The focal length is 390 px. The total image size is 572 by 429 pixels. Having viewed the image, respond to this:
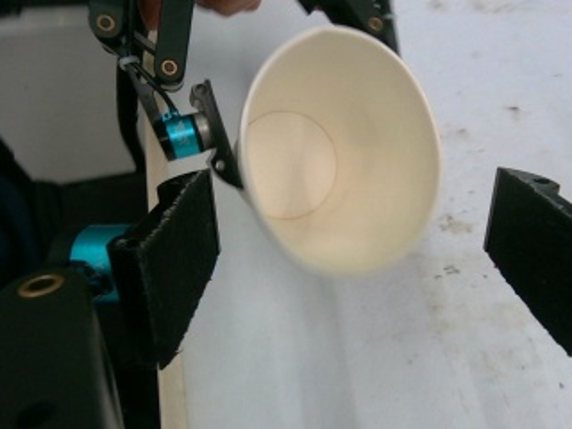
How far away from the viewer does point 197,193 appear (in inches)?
3.88

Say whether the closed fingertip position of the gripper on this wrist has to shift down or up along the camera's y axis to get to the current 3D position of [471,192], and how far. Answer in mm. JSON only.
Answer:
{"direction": "up", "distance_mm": 21}

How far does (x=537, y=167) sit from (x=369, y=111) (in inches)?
6.79

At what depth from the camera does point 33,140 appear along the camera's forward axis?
1070 mm

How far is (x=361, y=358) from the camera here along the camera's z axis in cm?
20.9

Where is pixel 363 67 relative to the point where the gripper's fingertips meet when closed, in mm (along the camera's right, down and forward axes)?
(11, -64, 37)

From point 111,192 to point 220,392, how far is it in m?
0.26

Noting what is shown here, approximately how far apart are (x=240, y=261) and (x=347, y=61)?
0.442ft

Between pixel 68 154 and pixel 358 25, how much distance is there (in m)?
1.07

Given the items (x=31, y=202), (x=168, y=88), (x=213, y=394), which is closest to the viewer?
(x=168, y=88)

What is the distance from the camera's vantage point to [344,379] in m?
0.20

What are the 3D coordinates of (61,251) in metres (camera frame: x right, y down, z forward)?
(-0.047, 0.008, 0.086)

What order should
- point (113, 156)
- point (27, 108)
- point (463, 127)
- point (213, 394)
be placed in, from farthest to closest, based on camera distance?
point (27, 108) → point (113, 156) → point (463, 127) → point (213, 394)

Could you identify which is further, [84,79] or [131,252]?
[84,79]

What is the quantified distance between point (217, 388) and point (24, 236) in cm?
22.5

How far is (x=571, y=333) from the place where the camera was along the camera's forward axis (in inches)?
2.82

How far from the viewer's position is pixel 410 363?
0.21 metres

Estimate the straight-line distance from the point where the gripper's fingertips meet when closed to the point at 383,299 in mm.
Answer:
126

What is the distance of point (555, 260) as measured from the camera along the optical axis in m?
0.08

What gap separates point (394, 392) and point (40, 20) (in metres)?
1.50

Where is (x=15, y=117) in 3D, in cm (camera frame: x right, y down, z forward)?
(-72.0, -26.1, 110.2)

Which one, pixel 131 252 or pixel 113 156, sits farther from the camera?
pixel 113 156

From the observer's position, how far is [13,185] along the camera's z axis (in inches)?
14.83

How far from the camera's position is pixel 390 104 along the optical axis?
0.510 ft

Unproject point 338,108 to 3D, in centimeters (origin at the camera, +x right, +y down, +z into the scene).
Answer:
(2.3, -4.6, 16.7)

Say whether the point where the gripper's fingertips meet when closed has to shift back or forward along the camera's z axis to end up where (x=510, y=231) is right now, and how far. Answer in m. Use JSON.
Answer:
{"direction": "back", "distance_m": 0.018}

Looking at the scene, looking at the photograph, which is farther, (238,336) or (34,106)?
(34,106)
